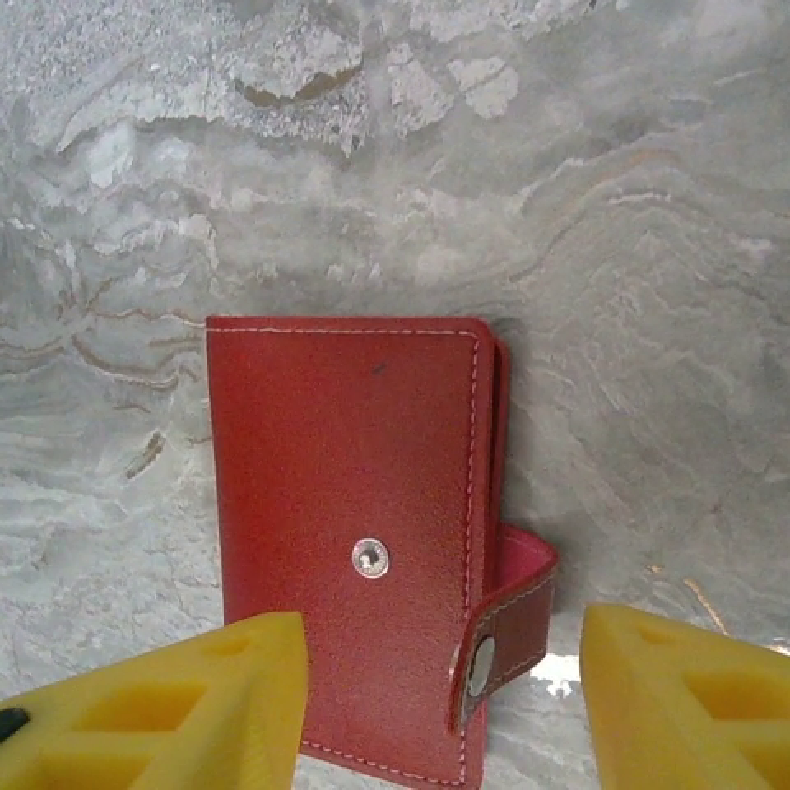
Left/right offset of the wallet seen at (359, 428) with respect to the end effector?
left by 1.7 centimeters
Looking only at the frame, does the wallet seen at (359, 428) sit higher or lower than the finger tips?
higher
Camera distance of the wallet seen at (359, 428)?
13.8 centimeters
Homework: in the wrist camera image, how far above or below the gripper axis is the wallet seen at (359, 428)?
up by 0.7 centimeters
